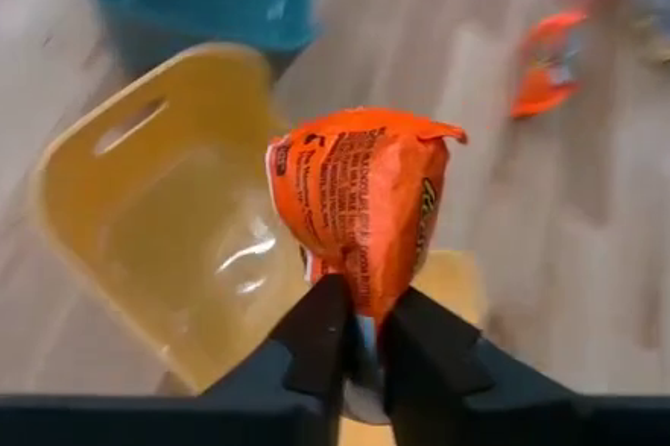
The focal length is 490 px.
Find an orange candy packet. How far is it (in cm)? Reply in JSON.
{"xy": [360, 207], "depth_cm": 9.0}
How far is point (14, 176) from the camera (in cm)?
20.6
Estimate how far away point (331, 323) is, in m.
0.08
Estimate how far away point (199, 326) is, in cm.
20.8
